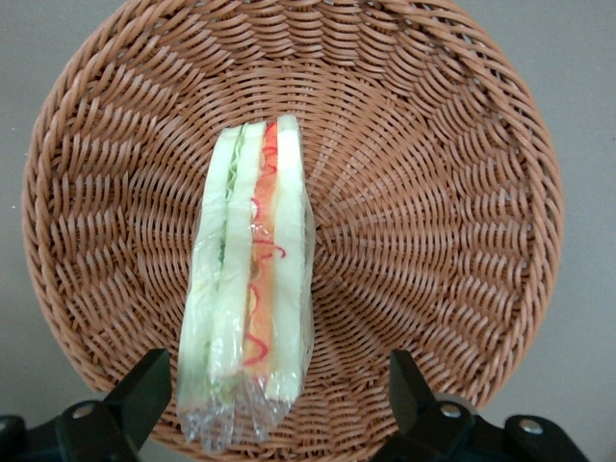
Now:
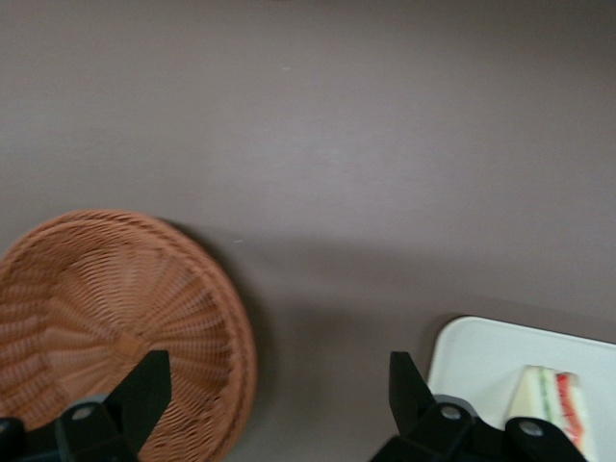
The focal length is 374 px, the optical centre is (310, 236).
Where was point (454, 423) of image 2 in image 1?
on the gripper
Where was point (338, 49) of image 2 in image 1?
out of view
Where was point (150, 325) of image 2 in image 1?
[335, 219]
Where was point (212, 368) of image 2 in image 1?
[409, 312]
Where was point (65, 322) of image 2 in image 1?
[186, 169]
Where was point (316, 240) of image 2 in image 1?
out of view
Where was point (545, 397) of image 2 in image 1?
out of view
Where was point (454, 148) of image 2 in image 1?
out of view
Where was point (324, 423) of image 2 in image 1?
hidden
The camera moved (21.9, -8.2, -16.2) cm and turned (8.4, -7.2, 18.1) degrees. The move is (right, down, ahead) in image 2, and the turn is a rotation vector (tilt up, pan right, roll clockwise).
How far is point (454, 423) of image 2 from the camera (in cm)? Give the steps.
Match in image 1: it moves with the camera, so can't triangulate
Depth by eye ≈ 9.9 cm
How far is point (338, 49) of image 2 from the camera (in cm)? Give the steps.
Match in image 1: out of view, so can't triangulate
Depth by eye ≈ 37.1 cm
